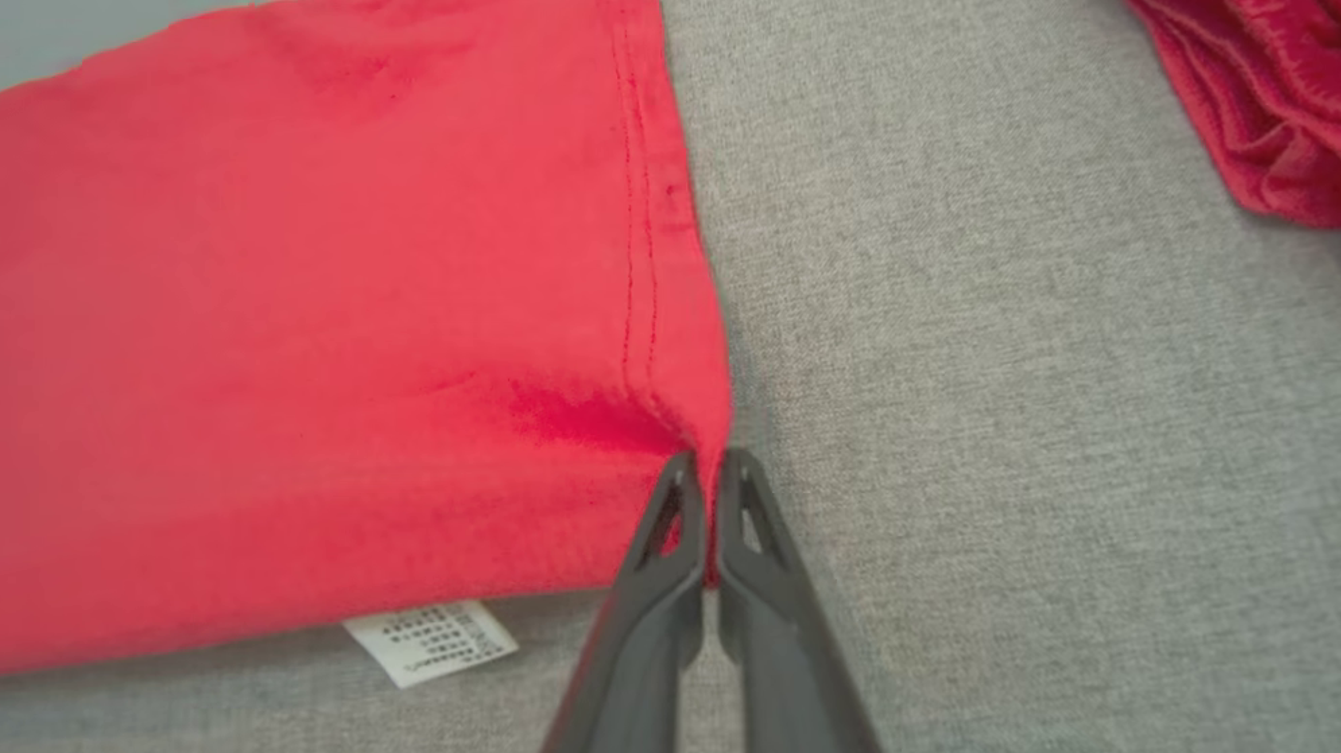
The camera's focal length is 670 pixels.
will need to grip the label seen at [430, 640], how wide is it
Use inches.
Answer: 0.6
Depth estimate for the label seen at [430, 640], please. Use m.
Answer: 0.155
